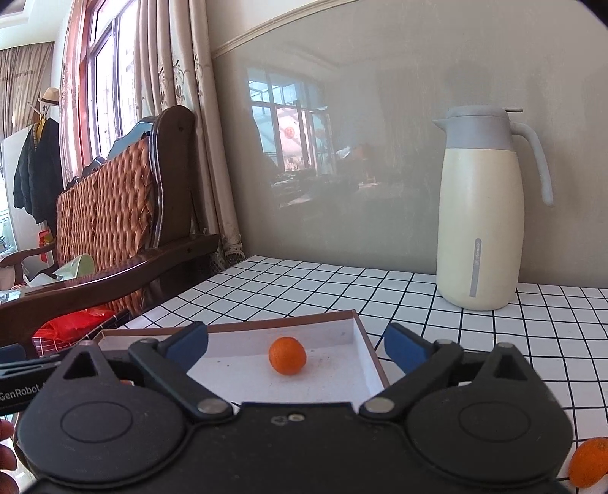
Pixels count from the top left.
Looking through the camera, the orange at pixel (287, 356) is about 10.6 inches away.
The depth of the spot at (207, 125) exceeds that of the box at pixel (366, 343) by 14.1 inches.
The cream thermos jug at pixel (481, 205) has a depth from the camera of 11.4 inches.
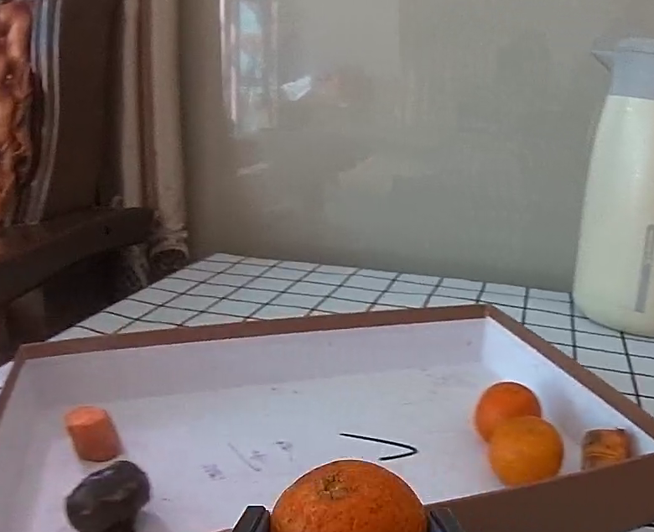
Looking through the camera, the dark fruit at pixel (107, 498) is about 9.8 inches away.
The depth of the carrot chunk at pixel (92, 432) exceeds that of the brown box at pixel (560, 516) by 2.9 inches.
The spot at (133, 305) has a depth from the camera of 23.2 inches.
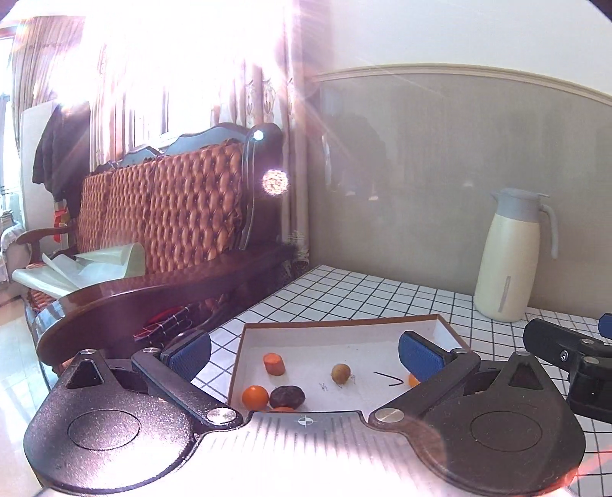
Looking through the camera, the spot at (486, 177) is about 21.7 inches away.
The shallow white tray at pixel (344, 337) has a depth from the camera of 17.8 inches.
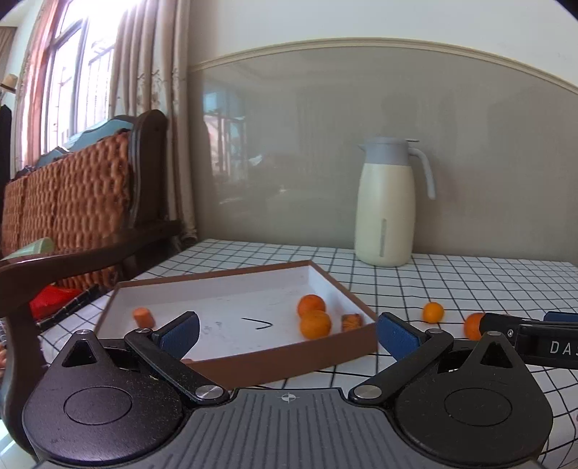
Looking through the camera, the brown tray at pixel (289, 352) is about 9.8 inches away.
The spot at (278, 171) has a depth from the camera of 27.6 inches.
